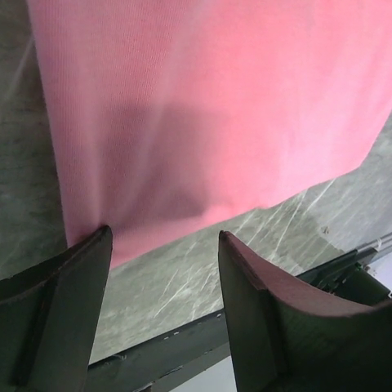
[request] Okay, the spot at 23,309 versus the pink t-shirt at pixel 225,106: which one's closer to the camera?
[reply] the spot at 23,309
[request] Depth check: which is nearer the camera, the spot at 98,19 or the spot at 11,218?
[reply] the spot at 98,19
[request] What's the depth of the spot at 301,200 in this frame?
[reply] 10.5 inches
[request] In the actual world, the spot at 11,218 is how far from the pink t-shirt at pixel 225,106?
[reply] 4.0 inches
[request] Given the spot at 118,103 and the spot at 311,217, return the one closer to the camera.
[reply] the spot at 118,103
